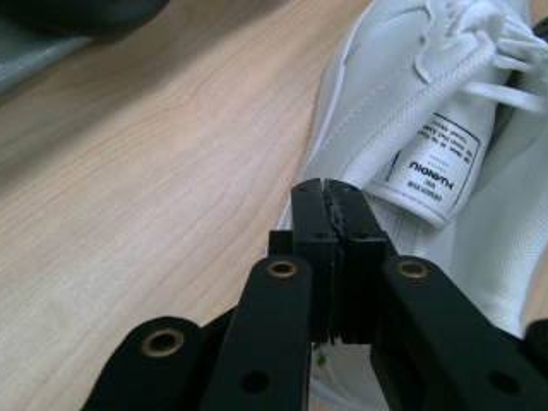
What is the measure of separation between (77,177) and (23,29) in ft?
0.26

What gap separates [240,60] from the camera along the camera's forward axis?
0.22m

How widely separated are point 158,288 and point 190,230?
3.0 cm

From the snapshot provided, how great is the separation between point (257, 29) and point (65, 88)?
114 millimetres

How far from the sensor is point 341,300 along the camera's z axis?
0.273 feet

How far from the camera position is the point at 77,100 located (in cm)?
18.6

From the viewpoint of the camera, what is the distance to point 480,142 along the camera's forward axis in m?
0.15

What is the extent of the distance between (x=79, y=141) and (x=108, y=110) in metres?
0.02

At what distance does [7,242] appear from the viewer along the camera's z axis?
159 mm

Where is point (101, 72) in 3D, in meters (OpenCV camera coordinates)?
(-0.089, -0.069, 0.194)

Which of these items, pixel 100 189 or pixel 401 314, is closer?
pixel 401 314

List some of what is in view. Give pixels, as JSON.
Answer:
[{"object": "tongue label", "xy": [435, 168]}]

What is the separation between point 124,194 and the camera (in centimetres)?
17.7

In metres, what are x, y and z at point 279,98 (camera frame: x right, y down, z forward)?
(0.004, -0.062, 0.216)

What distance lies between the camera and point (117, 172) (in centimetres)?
17.9

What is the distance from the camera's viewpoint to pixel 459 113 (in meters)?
0.16

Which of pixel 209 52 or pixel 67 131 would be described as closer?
pixel 67 131

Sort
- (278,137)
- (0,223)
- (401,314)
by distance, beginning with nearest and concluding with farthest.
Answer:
(401,314) < (0,223) < (278,137)
